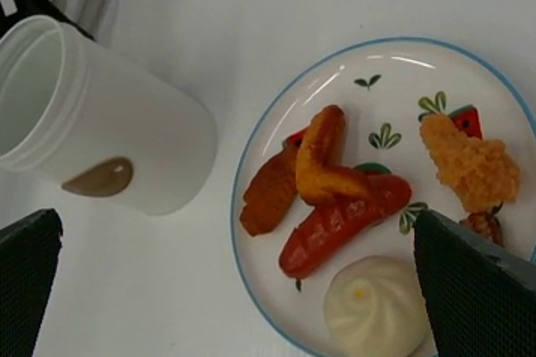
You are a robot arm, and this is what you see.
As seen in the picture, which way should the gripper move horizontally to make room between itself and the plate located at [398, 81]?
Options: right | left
left
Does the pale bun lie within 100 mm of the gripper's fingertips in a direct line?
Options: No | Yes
No
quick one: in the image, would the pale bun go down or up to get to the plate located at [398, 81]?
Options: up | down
up
